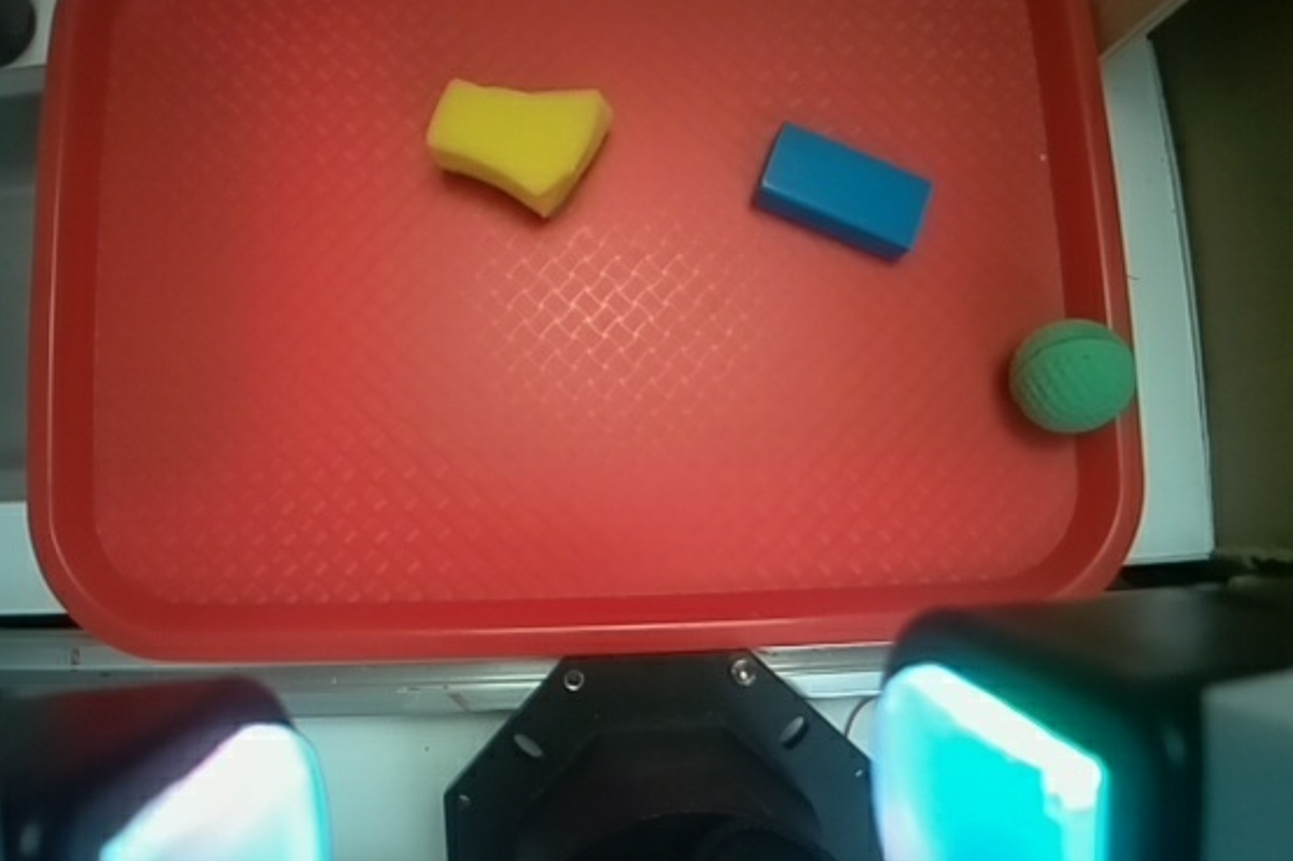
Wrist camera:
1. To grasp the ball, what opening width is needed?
4.1 cm.
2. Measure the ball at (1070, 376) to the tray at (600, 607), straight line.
18.4 cm.
